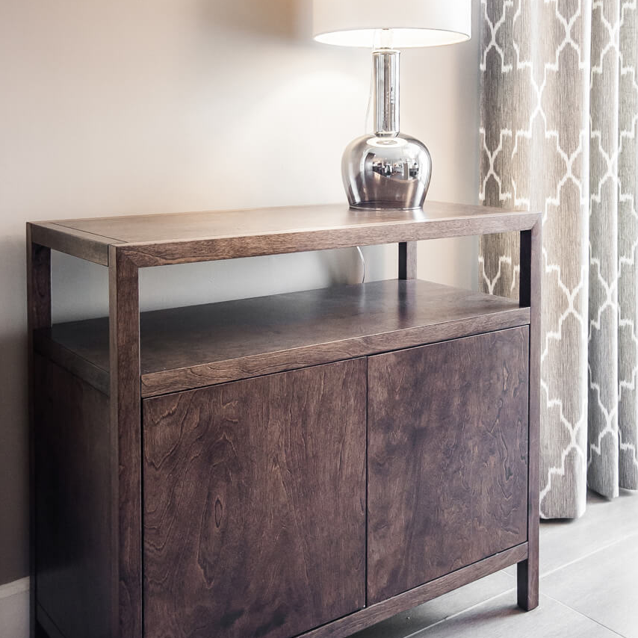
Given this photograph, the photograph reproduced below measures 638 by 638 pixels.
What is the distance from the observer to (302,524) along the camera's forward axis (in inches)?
52.1

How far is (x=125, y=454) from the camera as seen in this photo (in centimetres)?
113

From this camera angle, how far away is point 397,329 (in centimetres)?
140

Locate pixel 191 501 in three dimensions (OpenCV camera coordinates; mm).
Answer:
(-194, 278, 1198)

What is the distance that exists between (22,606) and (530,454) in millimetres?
1067

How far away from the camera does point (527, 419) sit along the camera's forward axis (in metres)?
1.64

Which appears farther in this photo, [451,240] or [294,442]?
[451,240]

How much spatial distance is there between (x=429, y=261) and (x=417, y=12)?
723mm

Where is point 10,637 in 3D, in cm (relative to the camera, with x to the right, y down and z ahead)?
(-59, 61, 152)

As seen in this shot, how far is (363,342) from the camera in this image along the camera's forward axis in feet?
4.42

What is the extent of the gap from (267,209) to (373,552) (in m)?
0.73

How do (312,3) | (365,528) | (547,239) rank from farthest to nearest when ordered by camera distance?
(547,239) → (312,3) → (365,528)

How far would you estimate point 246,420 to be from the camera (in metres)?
1.24

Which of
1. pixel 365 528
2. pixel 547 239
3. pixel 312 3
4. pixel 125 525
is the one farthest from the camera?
pixel 547 239

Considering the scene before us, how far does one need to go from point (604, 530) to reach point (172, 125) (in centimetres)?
149

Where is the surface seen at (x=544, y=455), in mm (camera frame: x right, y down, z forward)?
(609, 368, 2108)

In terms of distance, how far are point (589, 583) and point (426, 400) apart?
71 cm

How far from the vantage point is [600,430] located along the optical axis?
2221mm

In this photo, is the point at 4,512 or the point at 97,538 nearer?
the point at 97,538

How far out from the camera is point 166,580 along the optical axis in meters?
1.19

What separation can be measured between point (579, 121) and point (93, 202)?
123cm

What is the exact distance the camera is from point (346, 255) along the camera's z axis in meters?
1.89

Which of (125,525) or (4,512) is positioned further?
(4,512)
